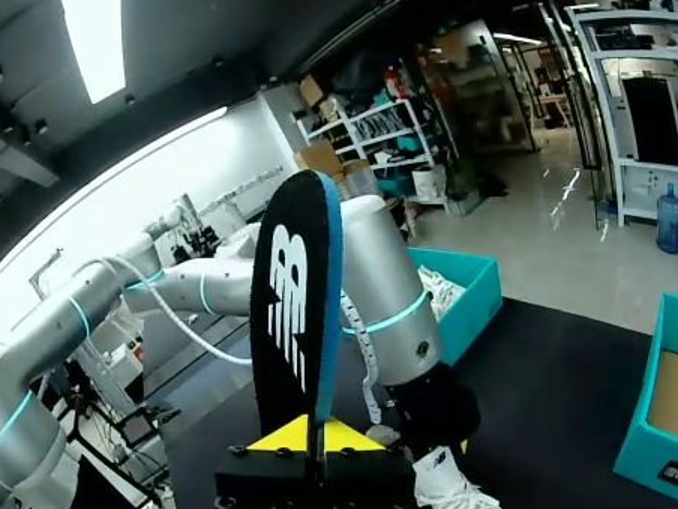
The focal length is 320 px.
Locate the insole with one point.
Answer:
(297,308)

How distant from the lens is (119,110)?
3.506 metres

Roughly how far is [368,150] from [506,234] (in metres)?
2.284

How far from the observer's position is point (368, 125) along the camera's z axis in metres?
3.788

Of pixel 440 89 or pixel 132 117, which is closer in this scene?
pixel 440 89

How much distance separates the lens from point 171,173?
406.9 centimetres

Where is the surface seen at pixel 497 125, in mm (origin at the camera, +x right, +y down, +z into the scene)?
(2689, -2279, 4591)

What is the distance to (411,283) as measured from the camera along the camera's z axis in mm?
302

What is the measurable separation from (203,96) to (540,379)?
5.199 m

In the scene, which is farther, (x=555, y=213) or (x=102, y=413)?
(x=555, y=213)

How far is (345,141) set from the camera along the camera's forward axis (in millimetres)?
4556

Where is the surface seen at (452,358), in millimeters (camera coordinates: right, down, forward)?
(250, 217, 628)

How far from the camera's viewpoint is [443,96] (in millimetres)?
2994

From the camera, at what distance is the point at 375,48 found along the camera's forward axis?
9.384 feet

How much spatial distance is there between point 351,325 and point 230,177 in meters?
4.683

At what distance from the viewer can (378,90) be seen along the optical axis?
3.299 meters

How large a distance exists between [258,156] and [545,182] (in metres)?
4.092

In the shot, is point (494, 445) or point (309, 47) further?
point (309, 47)
